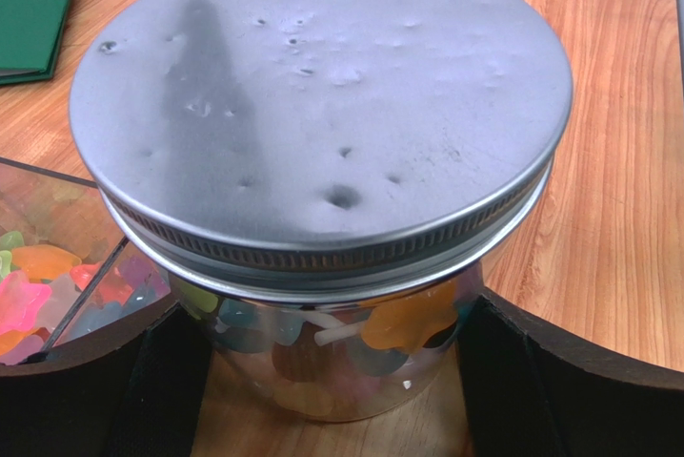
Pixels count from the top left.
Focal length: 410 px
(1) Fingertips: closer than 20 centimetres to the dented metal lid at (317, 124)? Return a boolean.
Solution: true
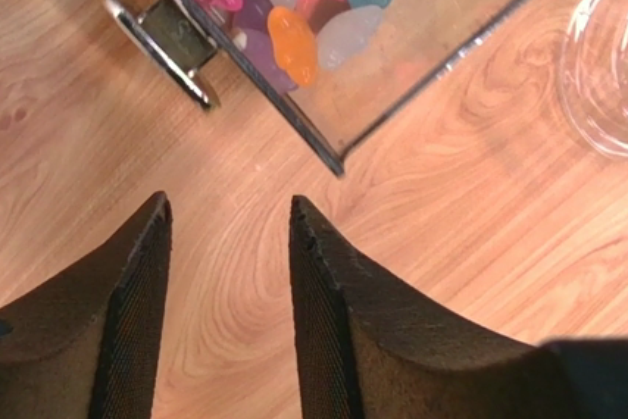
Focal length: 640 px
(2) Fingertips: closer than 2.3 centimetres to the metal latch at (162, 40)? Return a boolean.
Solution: false
